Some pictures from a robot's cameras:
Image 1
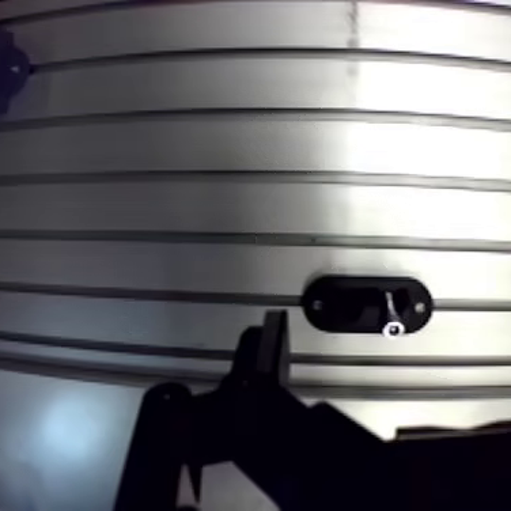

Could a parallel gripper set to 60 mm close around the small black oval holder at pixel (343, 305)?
yes
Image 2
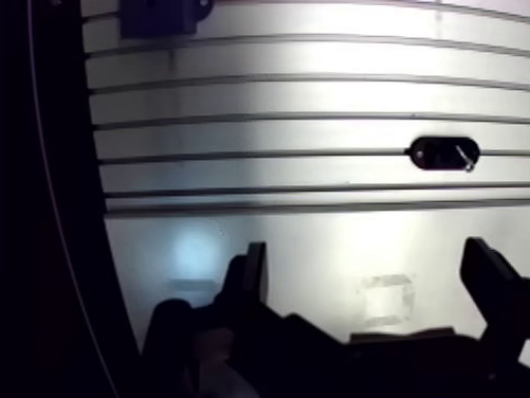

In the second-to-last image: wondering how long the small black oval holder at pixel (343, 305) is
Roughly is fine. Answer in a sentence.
The span of the small black oval holder at pixel (343, 305) along its longest direction is 107 mm.
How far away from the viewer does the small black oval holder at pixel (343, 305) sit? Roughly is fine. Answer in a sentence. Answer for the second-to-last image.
Measured from the camera, the small black oval holder at pixel (343, 305) is 410 mm away.
